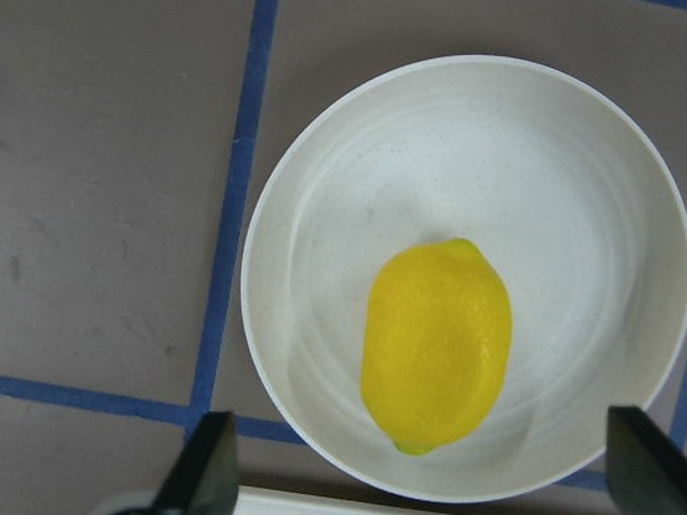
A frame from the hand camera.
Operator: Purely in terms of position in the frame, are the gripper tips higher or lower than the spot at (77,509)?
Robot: higher
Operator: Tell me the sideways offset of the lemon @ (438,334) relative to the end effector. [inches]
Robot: right by 0.5 in
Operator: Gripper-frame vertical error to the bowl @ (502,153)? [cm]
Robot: up by 6.7 cm
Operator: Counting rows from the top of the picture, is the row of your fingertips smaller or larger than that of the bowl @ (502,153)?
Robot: larger
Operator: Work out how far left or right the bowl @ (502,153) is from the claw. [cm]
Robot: right by 4.8 cm
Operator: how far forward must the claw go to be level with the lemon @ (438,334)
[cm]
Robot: 7.8 cm
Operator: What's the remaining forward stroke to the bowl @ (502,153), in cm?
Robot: 12.9 cm
